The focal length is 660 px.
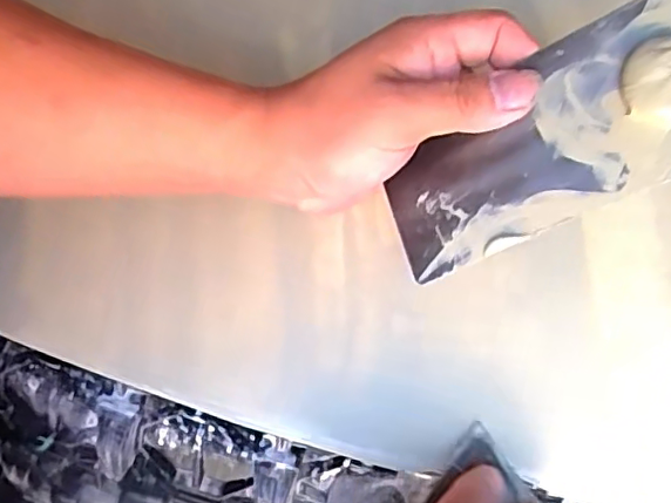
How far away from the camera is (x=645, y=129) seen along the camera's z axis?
0.245m

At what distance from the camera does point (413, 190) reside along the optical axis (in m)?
0.282

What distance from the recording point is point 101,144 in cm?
27.8

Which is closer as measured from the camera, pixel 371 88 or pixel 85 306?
pixel 371 88

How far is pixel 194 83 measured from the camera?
28.2 cm

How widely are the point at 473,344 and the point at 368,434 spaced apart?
6.3 cm

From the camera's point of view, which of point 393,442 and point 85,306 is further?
point 85,306

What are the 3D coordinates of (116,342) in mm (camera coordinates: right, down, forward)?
(-108, 45, 318)

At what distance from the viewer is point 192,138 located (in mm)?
283

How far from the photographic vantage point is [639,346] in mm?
300

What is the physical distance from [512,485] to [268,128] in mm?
185

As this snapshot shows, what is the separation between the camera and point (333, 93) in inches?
10.64

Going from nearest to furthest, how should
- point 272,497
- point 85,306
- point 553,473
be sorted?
point 553,473, point 85,306, point 272,497

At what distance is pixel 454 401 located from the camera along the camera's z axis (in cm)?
29.6

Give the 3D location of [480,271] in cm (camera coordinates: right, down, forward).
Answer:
(6.6, 1.0, 30.5)

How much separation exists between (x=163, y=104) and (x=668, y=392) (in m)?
0.252

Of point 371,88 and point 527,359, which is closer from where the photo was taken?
point 371,88

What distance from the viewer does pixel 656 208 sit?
31.5cm

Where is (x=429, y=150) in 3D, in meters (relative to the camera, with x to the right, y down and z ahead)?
(0.040, -0.043, 0.284)

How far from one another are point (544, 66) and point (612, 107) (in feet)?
0.114

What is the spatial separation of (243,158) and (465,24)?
10.8 cm

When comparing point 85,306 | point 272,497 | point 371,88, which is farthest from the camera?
point 272,497

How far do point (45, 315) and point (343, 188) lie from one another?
0.560 ft
